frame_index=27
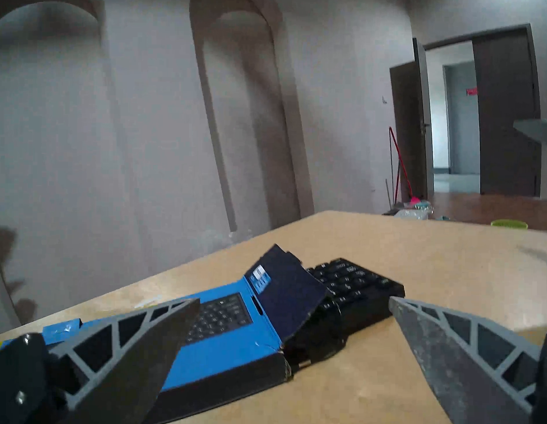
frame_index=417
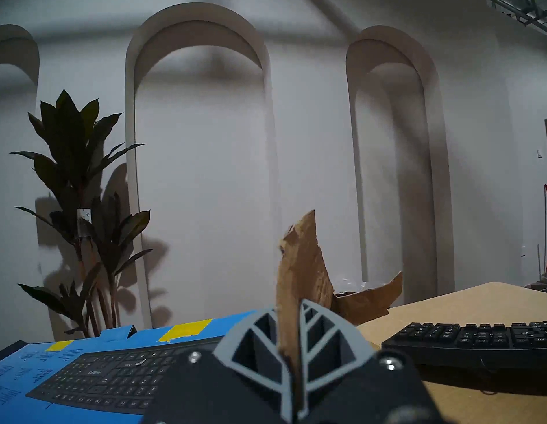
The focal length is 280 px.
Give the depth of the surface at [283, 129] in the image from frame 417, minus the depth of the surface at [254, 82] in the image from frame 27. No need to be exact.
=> -51 cm
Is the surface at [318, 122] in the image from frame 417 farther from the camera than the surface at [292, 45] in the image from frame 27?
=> no
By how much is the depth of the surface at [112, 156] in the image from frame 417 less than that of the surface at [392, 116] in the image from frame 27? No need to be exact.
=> 217 cm
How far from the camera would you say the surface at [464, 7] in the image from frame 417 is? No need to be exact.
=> 202 cm
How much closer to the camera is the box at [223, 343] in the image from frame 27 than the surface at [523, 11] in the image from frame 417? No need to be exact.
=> 219 cm
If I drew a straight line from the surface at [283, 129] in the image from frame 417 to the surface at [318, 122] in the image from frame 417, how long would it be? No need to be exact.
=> 23 cm
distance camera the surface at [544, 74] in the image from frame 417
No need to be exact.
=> 257 cm
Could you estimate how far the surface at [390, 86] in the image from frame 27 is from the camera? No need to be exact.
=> 338 cm
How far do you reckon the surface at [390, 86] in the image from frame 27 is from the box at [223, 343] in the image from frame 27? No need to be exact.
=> 388 cm
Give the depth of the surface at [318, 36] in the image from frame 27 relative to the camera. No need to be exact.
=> 227 cm
